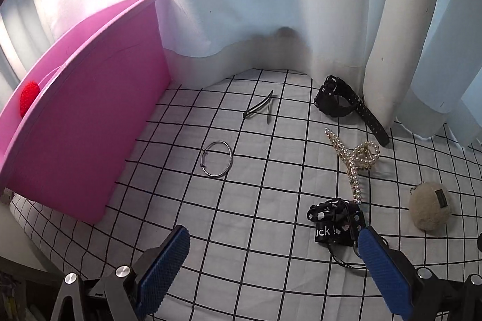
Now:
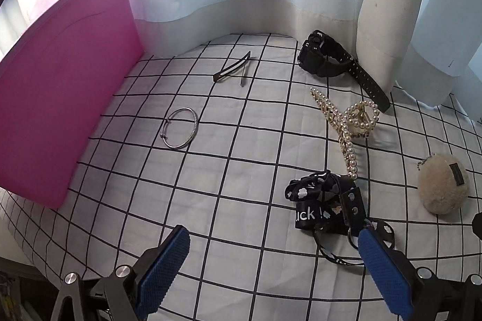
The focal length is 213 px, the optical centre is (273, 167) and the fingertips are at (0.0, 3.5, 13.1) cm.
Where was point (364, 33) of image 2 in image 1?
[370, 80]
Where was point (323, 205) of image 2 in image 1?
[336, 224]
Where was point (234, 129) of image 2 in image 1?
[264, 162]
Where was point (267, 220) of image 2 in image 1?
[293, 236]
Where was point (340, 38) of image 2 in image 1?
[349, 80]
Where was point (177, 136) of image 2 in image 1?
[214, 165]
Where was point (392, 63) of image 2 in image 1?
[392, 107]
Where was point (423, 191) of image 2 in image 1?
[413, 212]
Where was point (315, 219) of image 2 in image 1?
[330, 234]
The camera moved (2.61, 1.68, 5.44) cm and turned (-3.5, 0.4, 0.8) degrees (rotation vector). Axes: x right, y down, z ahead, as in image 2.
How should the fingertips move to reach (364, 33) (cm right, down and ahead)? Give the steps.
Match in image 1: (370, 80)
Lens distortion: too large to triangulate
Estimated depth: about 19.8 cm
Right of the camera: about 10.7 cm
Down from the camera: about -15.8 cm
Offset = (right, down, depth) - fingertips = (10.7, -15.8, 19.8) - (0.0, 3.5, 13.1) = (10.7, -19.3, 6.7) cm
Is that point where the fingertips would close? no
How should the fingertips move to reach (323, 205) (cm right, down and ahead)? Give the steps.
Match in image 1: (336, 224)
Lens distortion: too large to triangulate
Estimated depth: about 17.0 cm
Right of the camera = (x - centre x) * depth / focal length = (323 - 273) * 17.0 / 213 = 4.0 cm
Down from the camera = (y - centre y) * depth / focal length = (205 - 167) * 17.0 / 213 = 3.0 cm
Offset = (right, down, depth) - fingertips = (4.0, 3.0, 17.0) - (0.0, 3.5, 13.1) = (4.0, -0.5, 3.9) cm
Is that point where the fingertips would close? no
